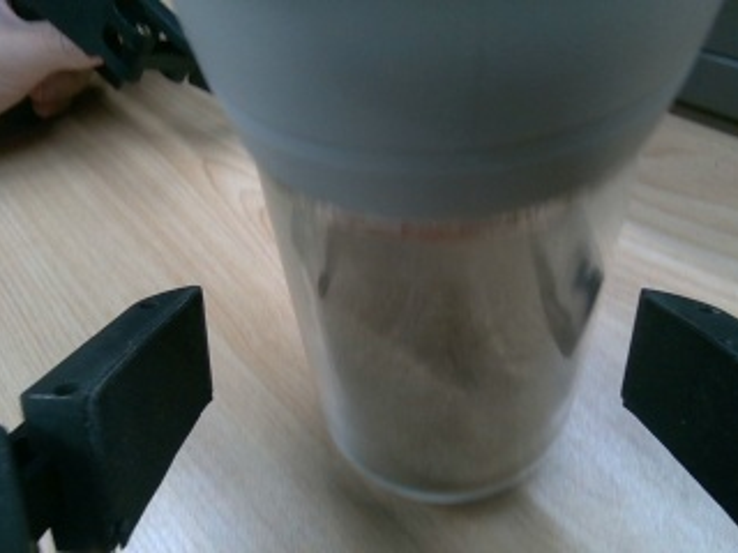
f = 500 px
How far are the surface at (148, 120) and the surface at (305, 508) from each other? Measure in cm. ~16 cm.
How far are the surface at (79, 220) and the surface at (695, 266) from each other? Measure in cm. ~20 cm.
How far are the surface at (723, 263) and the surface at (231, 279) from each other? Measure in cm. ~15 cm.
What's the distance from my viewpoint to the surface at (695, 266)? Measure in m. ~0.15 m.
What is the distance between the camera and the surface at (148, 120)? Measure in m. ~0.20 m.
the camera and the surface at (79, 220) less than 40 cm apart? Yes.
